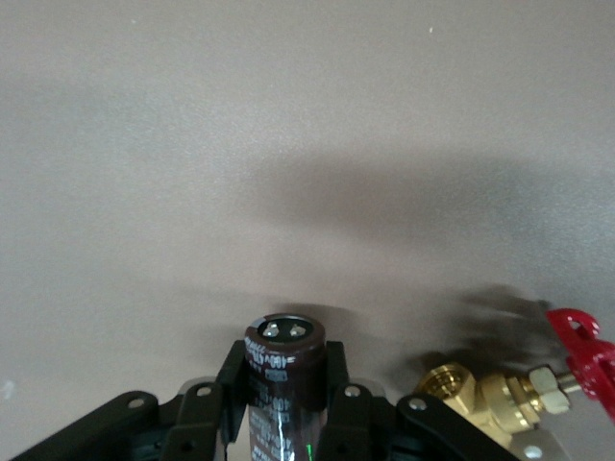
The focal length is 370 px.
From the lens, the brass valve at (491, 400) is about 14.3 centimeters away.
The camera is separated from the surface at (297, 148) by 15.8 centimeters.
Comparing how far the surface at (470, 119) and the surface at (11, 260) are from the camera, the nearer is the surface at (470, 119).
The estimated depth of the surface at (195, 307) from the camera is 17.2 centimeters.
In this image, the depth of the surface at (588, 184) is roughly 15.0 centimeters.
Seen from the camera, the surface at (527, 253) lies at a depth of 15.5 centimeters.
